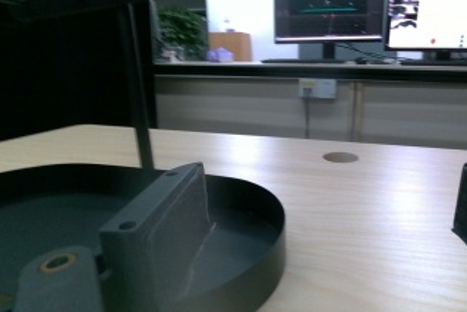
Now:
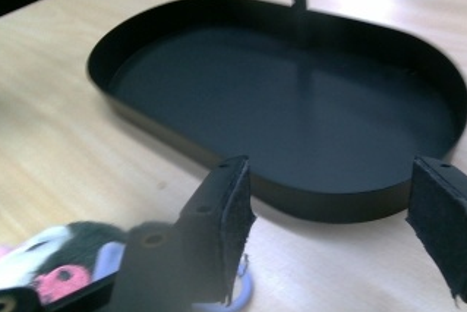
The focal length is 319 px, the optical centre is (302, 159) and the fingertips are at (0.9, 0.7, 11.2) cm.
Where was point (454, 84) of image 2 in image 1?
[277, 210]
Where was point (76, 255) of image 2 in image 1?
out of view
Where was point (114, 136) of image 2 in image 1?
out of view
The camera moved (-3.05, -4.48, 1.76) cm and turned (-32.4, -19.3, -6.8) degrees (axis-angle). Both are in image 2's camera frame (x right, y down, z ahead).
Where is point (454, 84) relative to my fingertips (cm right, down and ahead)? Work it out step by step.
Match in image 1: (277, 210)
Lens distortion: small
With the camera's turn undone = (277, 210) rotated by (32.4, 19.3, 6.8) degrees = (397, 22)
Parallax in y = 22 - 84 = -62 px
Pixels from centre = 22 - 159 = -137 px
Depth = (focal length * move down - pixels from centre * move ahead) / parallax = (319 * (-4.48) - (-137) * 1.76) / (-62) = (-1429.12 - (-241.12)) / (-62) = -1188 / (-62) = 19.2 cm
Right of the camera = (x - centre x) * depth / focal length = (454 - 302) * 19.2 / 319 = 9.1 cm
Down from the camera = (y - centre y) * depth / focal length = (84 - 159) * 19.2 / 319 = -4.5 cm
From the fingertips = (right, down, depth) - fingertips = (9.1, -4.5, 19.2) - (0.9, 0.7, 11.2) = (8.2, -5.2, 8.0) cm
Would the fingertips close on that exact spot? no
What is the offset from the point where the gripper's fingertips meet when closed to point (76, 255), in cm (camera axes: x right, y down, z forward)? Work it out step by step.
Match in image 1: out of view, so can't triangulate
Depth: about 12.4 cm
Right of the camera = (x - centre x) * depth / focal length = (76 - 302) * 12.4 / 319 = -8.8 cm
Down from the camera = (y - centre y) * depth / focal length = (255 - 159) * 12.4 / 319 = 3.7 cm
From the fingertips = (right, down, depth) - fingertips = (-8.8, 3.7, 12.4) - (0.9, 0.7, 11.2) = (-9.7, 3.0, 1.2) cm
Would the fingertips close on that exact spot? no
